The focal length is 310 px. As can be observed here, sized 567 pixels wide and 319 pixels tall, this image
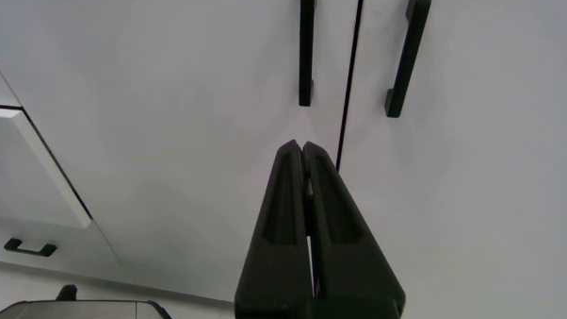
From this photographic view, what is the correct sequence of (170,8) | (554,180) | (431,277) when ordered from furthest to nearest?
(431,277)
(554,180)
(170,8)

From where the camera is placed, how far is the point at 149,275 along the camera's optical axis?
622 millimetres

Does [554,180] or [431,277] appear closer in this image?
[554,180]

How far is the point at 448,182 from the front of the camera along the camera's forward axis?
13.91 inches

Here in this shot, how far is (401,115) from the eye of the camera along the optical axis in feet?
1.013

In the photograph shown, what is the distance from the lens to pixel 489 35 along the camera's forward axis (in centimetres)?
25.2

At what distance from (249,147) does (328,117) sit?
10.1 cm

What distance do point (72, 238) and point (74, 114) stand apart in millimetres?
329

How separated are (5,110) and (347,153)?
17.12 inches

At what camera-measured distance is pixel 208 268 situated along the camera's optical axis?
0.563m

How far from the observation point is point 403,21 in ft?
0.834

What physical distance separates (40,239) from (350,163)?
2.087 ft

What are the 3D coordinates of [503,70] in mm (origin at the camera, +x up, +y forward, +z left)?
(77, 267, -190)

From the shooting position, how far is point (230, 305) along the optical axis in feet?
2.119

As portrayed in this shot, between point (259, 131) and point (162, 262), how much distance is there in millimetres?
383

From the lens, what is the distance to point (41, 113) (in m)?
0.378

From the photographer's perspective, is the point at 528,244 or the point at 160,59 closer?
the point at 160,59

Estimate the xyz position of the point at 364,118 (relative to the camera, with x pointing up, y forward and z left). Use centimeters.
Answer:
(4.2, 31.7, -8.3)

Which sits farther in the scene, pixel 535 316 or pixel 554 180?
pixel 535 316

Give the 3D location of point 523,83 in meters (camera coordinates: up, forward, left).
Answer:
(0.067, 0.272, -0.211)

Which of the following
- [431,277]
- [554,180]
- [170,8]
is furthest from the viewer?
[431,277]

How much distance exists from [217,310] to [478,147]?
0.572 metres

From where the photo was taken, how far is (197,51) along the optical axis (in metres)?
0.294
